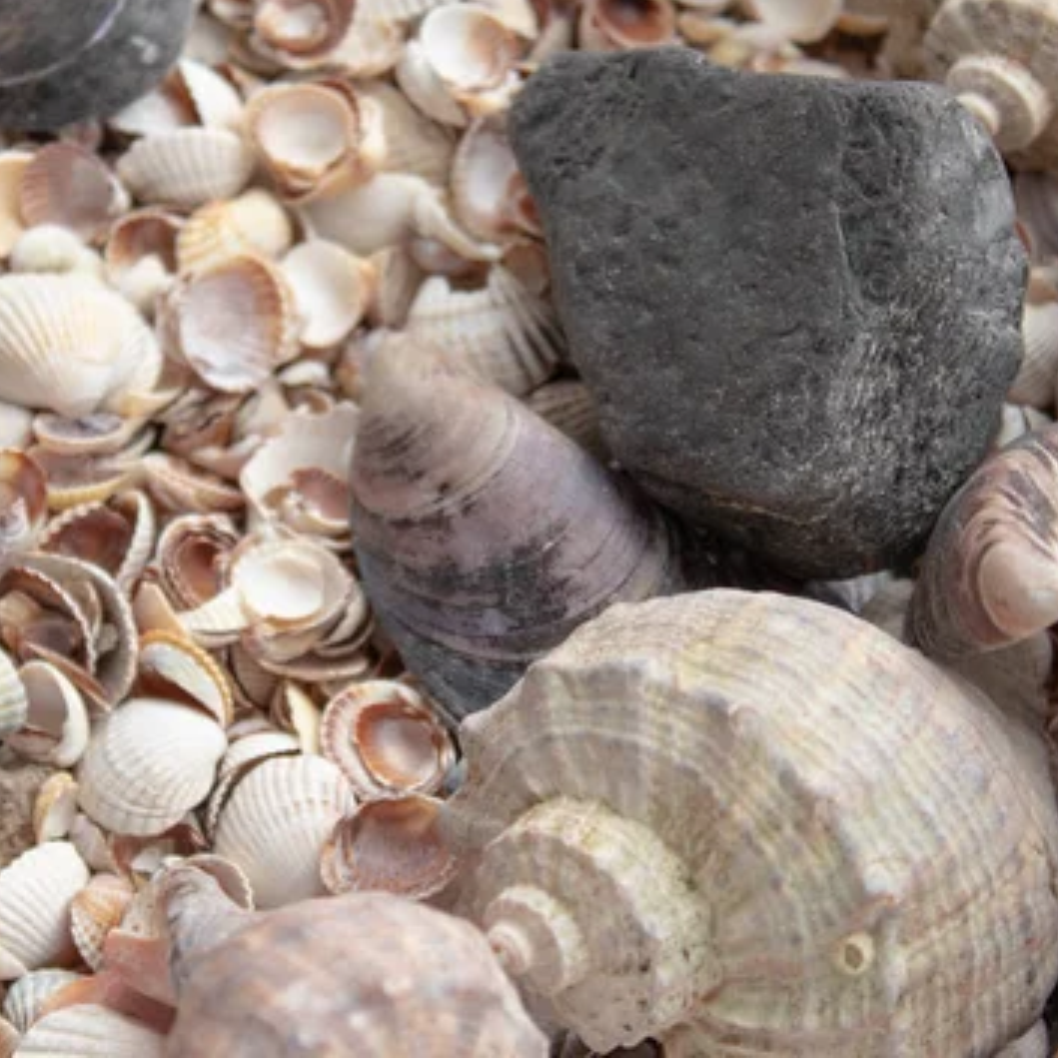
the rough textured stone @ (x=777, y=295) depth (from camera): 13.6 inches
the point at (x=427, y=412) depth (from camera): 13.9 inches
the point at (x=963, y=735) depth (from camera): 12.5 inches
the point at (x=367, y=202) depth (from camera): 15.8 inches
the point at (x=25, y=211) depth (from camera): 15.6 inches
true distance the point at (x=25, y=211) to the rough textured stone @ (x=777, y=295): 4.2 inches
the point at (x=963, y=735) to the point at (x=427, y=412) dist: 2.9 inches
